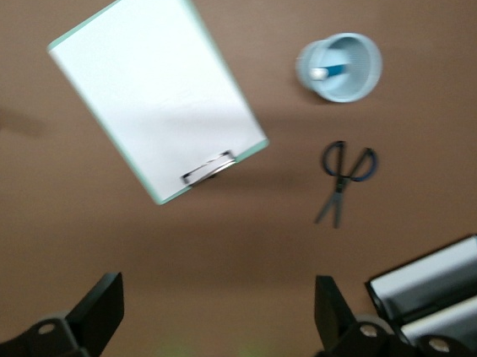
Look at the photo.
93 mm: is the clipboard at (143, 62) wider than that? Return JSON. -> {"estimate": true}
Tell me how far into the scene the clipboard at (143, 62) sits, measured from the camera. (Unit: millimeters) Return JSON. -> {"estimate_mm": 511}
